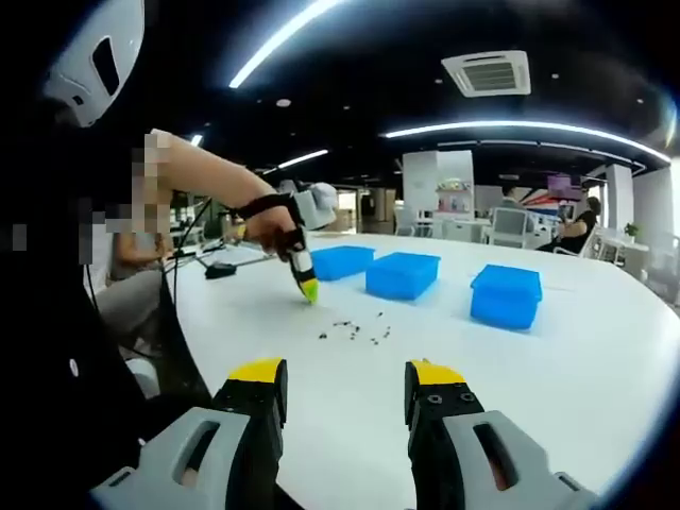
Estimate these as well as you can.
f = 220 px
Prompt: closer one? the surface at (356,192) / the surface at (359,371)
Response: surface at (359,371)

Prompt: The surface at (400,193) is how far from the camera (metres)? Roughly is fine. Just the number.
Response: 4.4

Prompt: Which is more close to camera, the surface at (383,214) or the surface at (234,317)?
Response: surface at (234,317)

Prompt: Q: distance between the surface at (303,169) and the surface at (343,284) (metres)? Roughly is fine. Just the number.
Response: 4.8

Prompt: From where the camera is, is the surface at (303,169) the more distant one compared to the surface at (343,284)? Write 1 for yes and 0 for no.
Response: 1

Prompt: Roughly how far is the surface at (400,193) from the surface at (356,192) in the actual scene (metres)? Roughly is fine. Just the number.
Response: 0.9

